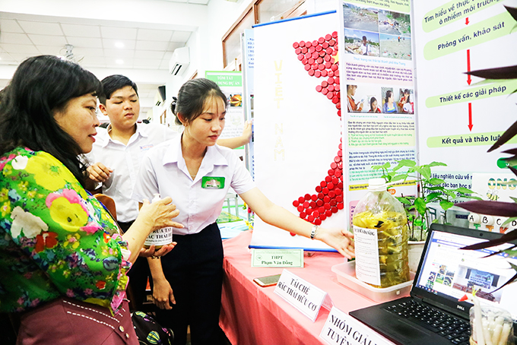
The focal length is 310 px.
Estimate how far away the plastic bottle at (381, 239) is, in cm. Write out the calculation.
Edges: (378, 178), (383, 287)
Actual size ≈ 32.9 cm
Size in the image = √((383 - 378)² + (287 - 178)²) = 109 px
Distance from the camera = focal length · actual size / size in the image = 310 · 32.9 / 109 = 93.6 cm
